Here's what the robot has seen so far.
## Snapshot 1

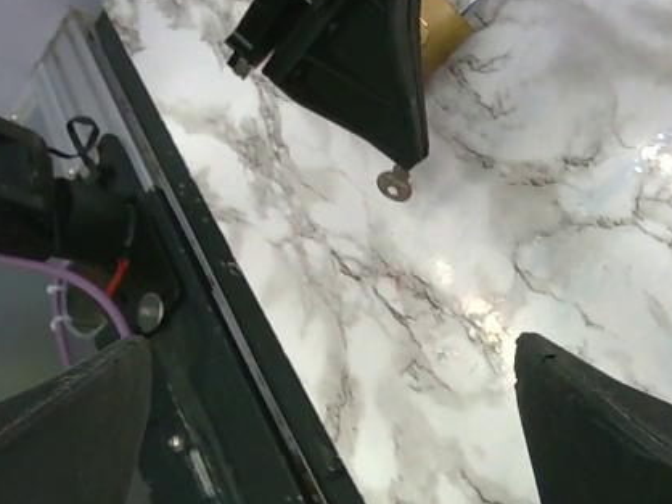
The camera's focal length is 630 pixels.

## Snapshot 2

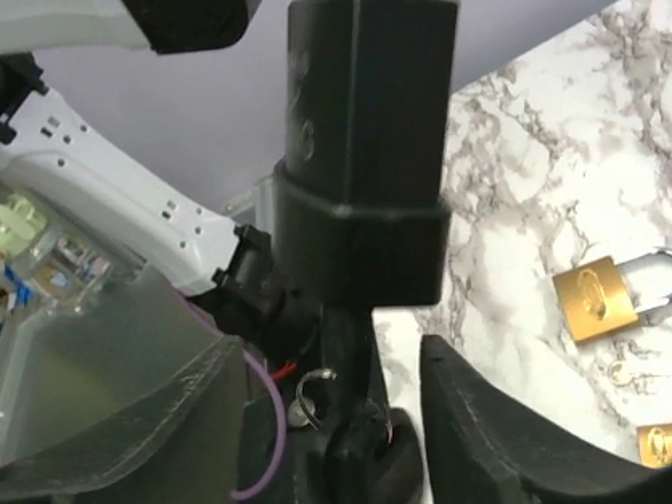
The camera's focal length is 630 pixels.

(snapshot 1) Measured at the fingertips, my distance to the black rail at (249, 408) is 28.0 centimeters.
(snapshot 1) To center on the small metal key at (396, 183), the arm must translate right.
